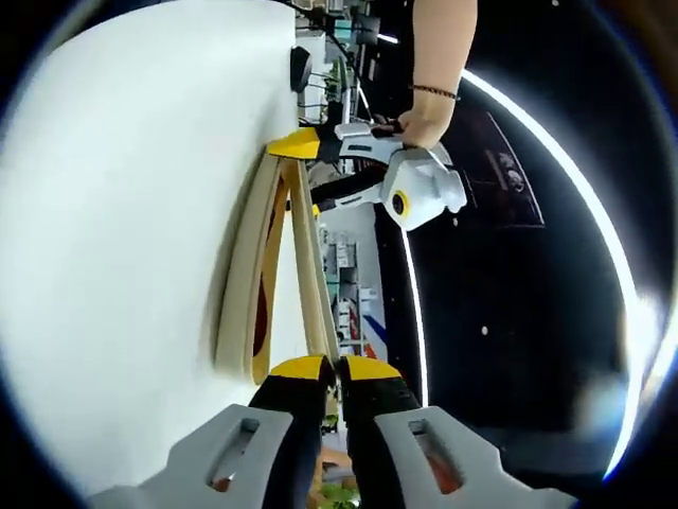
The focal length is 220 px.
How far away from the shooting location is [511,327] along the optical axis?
1.74m

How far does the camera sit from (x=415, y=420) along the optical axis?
0.168 ft

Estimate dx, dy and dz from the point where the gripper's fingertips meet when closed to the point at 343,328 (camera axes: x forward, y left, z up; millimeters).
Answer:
(4730, -153, -1610)

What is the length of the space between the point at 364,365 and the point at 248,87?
8.29 inches

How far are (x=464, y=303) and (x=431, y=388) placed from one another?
1.61m

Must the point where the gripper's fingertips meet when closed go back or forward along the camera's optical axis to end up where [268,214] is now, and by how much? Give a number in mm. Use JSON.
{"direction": "forward", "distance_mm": 32}

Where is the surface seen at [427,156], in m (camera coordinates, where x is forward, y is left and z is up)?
(0.213, -0.099, 0.107)

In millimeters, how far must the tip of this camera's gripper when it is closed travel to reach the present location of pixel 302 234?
82

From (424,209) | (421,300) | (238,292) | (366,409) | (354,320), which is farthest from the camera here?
(354,320)

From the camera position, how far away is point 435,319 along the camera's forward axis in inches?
126.71

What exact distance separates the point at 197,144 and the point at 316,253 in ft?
0.33

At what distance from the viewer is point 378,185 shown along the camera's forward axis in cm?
25.3

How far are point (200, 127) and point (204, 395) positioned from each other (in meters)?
0.14

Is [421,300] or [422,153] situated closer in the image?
[422,153]

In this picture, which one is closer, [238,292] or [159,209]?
[159,209]

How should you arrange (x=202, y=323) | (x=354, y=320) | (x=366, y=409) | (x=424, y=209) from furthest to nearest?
(x=354, y=320), (x=424, y=209), (x=202, y=323), (x=366, y=409)

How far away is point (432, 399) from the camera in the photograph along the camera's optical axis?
287.5 cm

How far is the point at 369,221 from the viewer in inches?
238.01

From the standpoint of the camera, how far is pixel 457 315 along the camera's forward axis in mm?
2726

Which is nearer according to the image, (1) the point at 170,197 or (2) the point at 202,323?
(1) the point at 170,197

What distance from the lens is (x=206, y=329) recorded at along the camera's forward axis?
0.342ft

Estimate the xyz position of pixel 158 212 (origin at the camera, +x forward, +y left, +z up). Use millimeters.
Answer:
(65, 69, 16)

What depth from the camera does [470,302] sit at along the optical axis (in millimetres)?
2474

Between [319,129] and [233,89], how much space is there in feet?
0.32

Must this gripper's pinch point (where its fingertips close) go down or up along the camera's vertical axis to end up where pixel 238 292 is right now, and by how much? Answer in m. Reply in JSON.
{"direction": "up", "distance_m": 0.032}

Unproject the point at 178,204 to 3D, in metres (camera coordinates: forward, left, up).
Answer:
(0.079, 0.070, 0.022)

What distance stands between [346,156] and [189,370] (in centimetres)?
21.7
